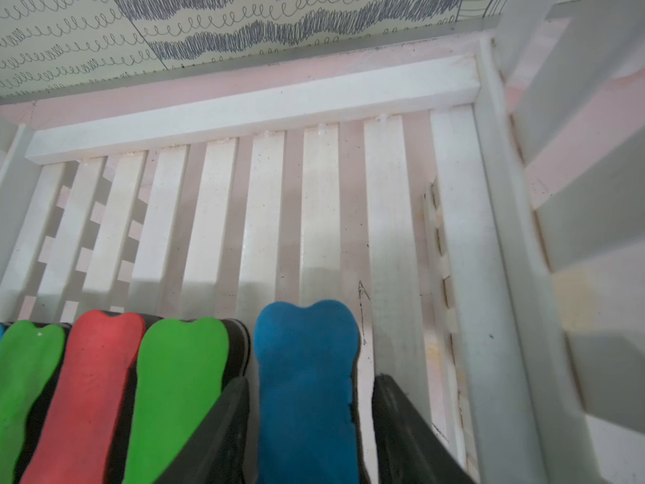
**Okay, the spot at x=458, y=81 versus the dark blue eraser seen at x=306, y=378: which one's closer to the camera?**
That's the dark blue eraser seen at x=306, y=378.

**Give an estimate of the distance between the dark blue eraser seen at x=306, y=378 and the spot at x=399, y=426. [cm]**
3.0 centimeters

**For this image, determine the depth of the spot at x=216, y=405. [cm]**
7.8 centimeters.

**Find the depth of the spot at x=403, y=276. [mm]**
About 116 millimeters from the camera.

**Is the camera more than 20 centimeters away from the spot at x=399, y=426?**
No

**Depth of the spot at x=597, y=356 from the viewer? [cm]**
The camera is 7.8 centimeters from the spot at x=597, y=356.

